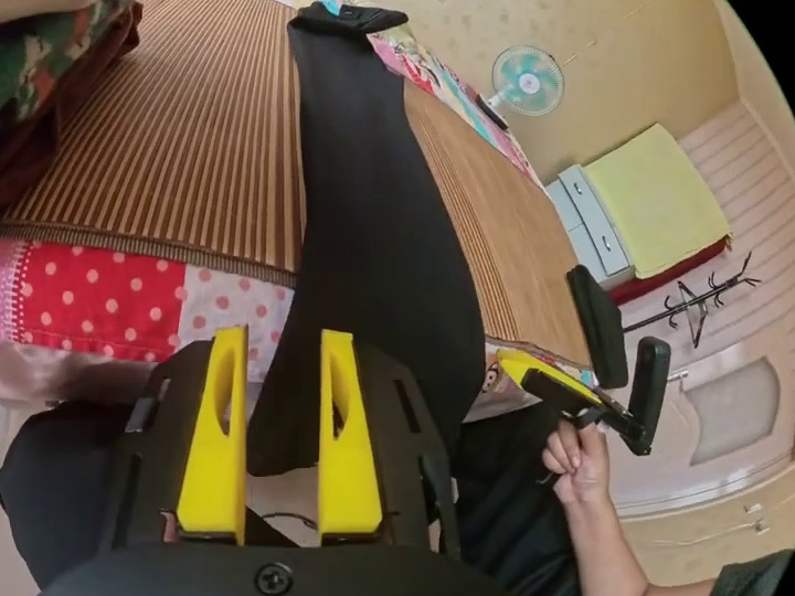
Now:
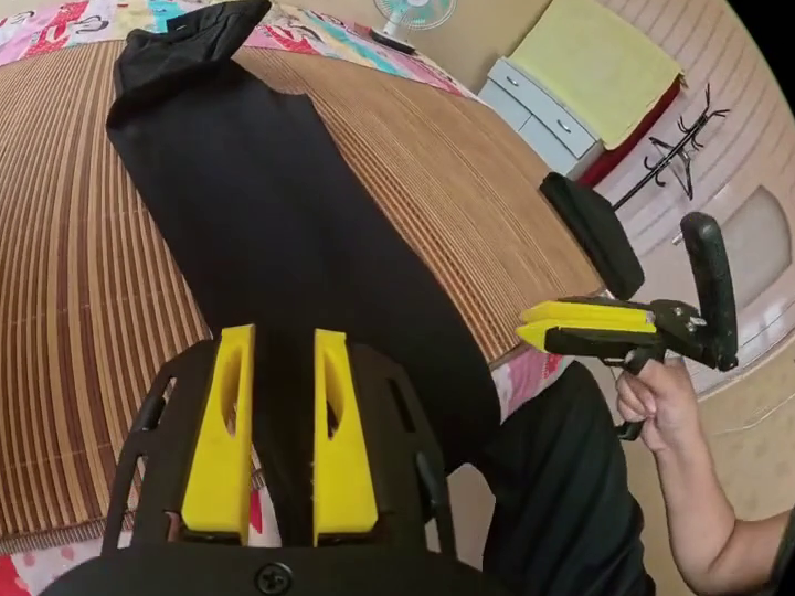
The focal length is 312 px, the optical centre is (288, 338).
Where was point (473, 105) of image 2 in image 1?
[538, 191]
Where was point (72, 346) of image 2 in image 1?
[282, 183]
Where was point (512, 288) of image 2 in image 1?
[527, 313]
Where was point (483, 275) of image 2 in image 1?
[510, 293]
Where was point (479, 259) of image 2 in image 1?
[511, 284]
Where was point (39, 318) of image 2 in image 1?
[260, 156]
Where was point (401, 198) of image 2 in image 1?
[473, 221]
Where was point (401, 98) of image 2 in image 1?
[487, 160]
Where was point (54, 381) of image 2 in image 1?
[268, 193]
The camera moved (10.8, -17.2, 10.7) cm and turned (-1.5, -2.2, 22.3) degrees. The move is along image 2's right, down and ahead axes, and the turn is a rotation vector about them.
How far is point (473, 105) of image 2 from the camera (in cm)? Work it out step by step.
Match in image 1: (538, 191)
Lens distortion: too large to triangulate
Depth ≈ 91.9 cm
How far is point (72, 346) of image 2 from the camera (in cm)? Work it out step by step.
Match in image 1: (282, 183)
Lens distortion: too large to triangulate
Depth ≈ 20.9 cm
